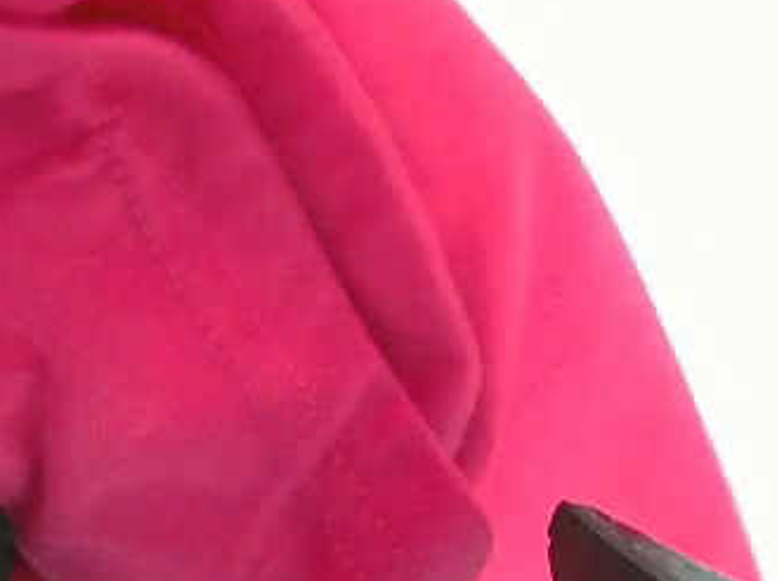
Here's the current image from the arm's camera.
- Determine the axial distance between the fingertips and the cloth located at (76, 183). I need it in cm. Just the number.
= 2.1
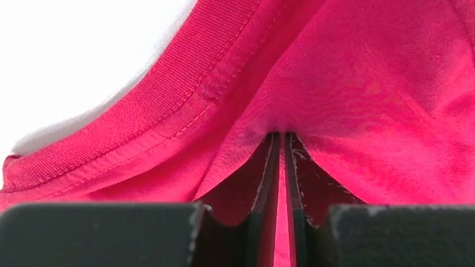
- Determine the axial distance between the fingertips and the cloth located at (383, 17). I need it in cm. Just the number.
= 2.0
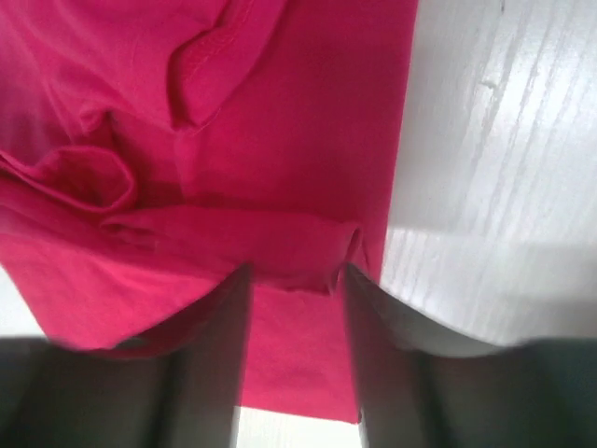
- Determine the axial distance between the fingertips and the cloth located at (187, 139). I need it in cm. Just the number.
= 4.7
